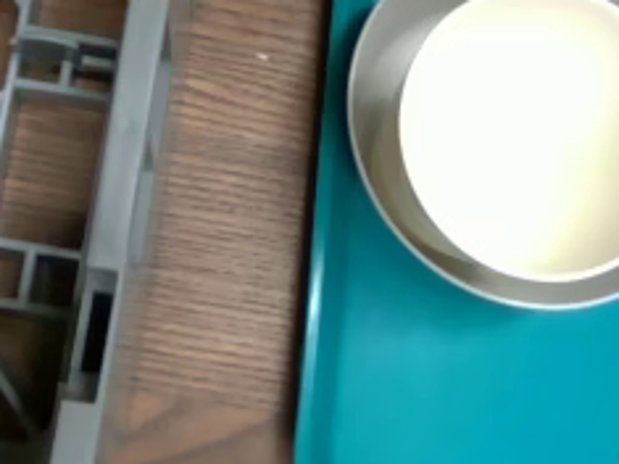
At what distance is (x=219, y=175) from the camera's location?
300 mm

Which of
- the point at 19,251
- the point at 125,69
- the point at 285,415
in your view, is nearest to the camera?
the point at 125,69

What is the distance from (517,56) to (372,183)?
0.057m

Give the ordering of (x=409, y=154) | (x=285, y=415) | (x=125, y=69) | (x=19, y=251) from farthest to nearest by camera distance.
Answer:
(x=285, y=415), (x=19, y=251), (x=409, y=154), (x=125, y=69)

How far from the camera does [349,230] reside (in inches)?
11.99

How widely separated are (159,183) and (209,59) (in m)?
0.051

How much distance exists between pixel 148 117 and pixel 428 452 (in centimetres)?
16.7

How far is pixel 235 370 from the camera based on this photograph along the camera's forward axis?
296 mm

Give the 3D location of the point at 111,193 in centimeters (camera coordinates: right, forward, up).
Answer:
(-4.5, 19.0, 0.9)

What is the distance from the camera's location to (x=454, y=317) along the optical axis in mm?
309

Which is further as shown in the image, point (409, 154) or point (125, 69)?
point (409, 154)

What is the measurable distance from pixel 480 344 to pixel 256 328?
7.8 cm

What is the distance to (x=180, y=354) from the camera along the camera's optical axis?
0.293m

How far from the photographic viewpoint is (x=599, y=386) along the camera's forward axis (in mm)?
317

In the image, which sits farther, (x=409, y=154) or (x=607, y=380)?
(x=607, y=380)

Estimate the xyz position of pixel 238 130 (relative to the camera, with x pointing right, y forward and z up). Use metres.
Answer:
(-0.026, 0.303, 0.036)

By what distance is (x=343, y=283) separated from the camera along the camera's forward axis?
0.303 metres

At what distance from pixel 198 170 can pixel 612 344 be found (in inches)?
6.21

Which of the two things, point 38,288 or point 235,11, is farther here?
point 235,11

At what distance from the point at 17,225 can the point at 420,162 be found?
139 millimetres

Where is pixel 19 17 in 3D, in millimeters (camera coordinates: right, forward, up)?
(-95, 267, 70)

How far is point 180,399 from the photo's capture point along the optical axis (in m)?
0.291

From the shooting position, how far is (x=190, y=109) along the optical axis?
300 mm
